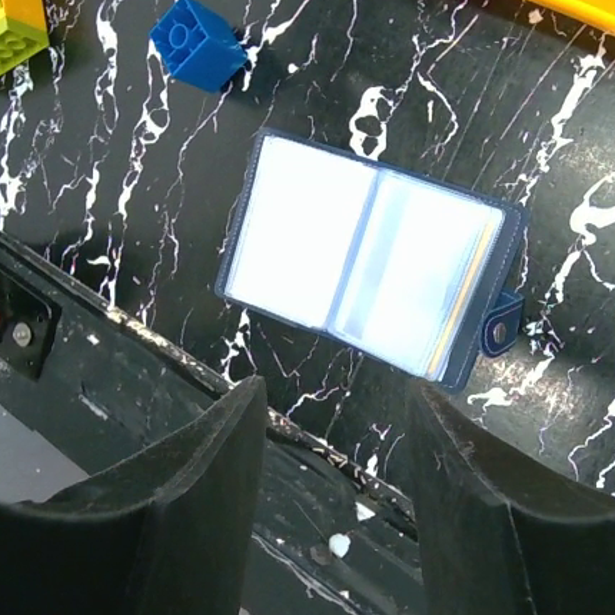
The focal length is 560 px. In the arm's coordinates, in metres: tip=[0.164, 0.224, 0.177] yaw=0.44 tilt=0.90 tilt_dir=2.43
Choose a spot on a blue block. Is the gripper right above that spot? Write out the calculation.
Blue block: at (193, 39)
Going straight down, the gripper lands at: (475, 337)
Offset right in the image ~ -0.152 m
Offset up in the image ~ 0.165 m
Image right, in the arm's axes = (cos(yaw), sin(yaw)) = (cos(0.44), sin(0.44)) = (0.905, 0.426)
Image up, in the arm's axes = (-sin(yaw), cos(yaw)) = (-0.426, 0.905)
Move = offset right * image right + offset up * image up = -0.152 * (0.905, 0.426) + 0.165 * (-0.426, 0.905) = (-0.208, 0.085) m
New position = tip + move = (0.164, 0.224) + (-0.208, 0.085) = (-0.044, 0.309) m
Distance to move = sqrt((-0.208)**2 + 0.085**2) = 0.225 m
Lined up (within 0.02 m)? 0.225 >= 0.02, so no
